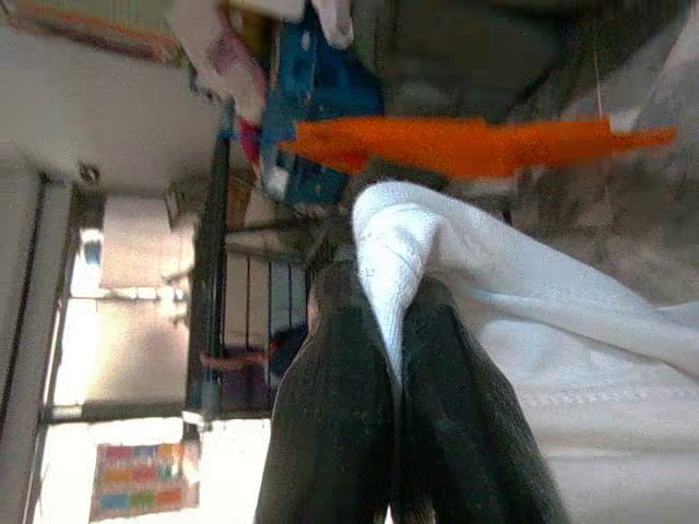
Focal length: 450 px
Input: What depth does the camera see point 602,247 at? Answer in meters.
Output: Point 602,247 sits about 0.997 meters away.
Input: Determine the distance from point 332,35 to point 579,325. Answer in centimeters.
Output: About 93.6 centimeters apart.
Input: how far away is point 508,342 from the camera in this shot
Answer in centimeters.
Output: Maybe 10.4 centimeters.
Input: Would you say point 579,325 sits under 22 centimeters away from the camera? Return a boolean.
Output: true
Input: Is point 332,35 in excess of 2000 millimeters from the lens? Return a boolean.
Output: false
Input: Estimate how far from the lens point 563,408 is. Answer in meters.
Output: Maybe 0.102 meters.
